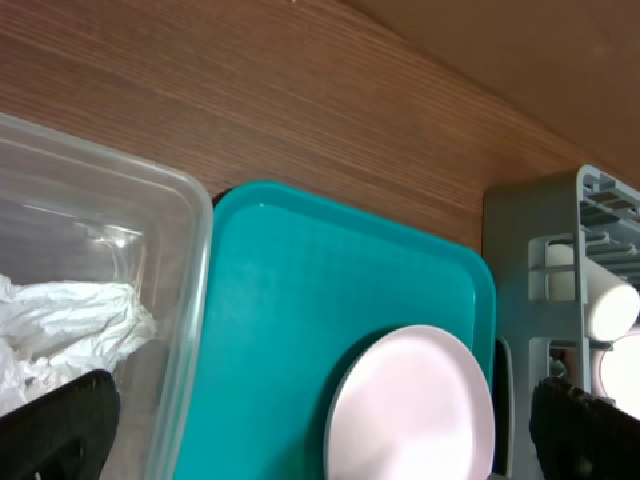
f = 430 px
In terms of distance to the camera, between the spot at pixel column 48, row 179 and the spot at pixel column 91, row 32 the larger belongs to the spot at pixel column 91, row 32.
In this image, the spot at pixel column 540, row 78 is behind the spot at pixel column 42, row 251 by roughly 22.3 cm.
The spot at pixel column 338, row 311 is more remote from the camera than the spot at pixel column 44, row 291 by 13.8 cm.
